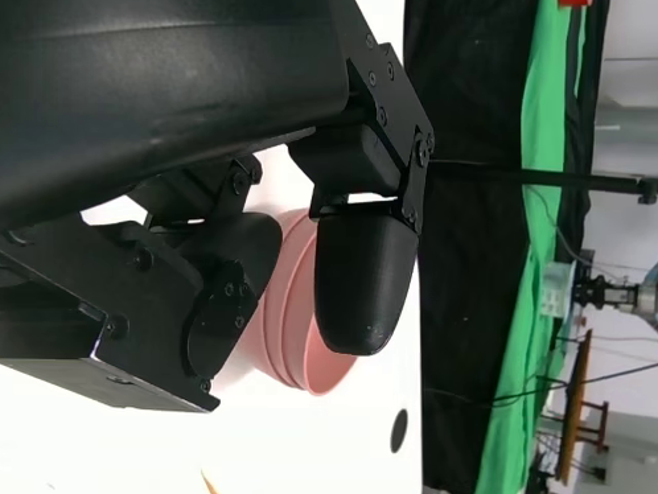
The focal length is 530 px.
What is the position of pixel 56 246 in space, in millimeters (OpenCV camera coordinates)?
(-39, 0, 77)

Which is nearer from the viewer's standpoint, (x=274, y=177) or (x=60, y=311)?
(x=60, y=311)

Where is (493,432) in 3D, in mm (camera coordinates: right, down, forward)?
(331, 375, 1035)

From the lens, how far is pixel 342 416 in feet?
1.757

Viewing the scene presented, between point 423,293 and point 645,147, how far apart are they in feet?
3.977

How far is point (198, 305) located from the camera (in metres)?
0.105

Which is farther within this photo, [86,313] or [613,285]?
[613,285]

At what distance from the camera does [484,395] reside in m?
1.019

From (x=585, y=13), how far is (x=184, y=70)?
1.244 m

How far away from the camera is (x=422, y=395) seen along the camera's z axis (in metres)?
1.090

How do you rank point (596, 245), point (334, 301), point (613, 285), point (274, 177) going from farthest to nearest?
point (596, 245) > point (613, 285) > point (274, 177) > point (334, 301)

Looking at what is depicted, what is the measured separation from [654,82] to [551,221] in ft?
3.307

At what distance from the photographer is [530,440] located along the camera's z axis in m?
1.229

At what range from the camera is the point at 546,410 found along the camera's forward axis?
1.669 meters

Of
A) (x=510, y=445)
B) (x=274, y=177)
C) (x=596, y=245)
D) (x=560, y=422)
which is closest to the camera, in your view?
(x=274, y=177)

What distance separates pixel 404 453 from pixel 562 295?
510 millimetres

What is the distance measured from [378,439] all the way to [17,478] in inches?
18.01

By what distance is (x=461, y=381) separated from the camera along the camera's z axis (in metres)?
1.033

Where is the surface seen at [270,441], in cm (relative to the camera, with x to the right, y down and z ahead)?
(-4.7, 15.6, 42.1)

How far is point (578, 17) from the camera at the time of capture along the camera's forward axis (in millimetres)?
940

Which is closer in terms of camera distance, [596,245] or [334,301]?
[334,301]

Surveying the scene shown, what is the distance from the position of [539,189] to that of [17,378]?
0.838 metres

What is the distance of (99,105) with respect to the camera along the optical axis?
2.45 inches
